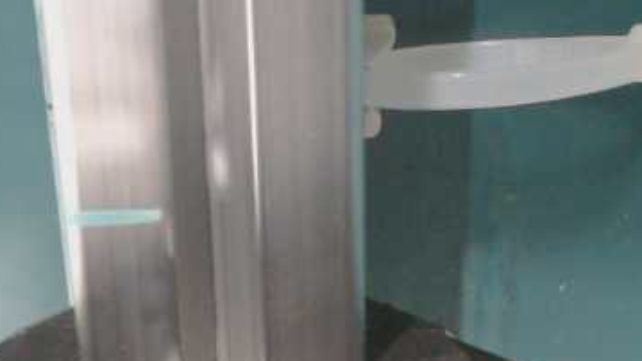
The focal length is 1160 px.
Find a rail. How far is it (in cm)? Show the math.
Location: (213, 31)
Endpoints: (63, 233), (358, 228)
Size in the image = sqrt((358 - 63)^2 + (233 - 228)^2) = 295 px
Actual size ≈ 3.0 cm
Depth = focal length * actual size / size in the image = 1160 * 3.0 / 295 = 11.8 cm
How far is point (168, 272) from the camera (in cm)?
11.8
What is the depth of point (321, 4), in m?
0.111
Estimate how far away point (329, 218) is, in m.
0.116
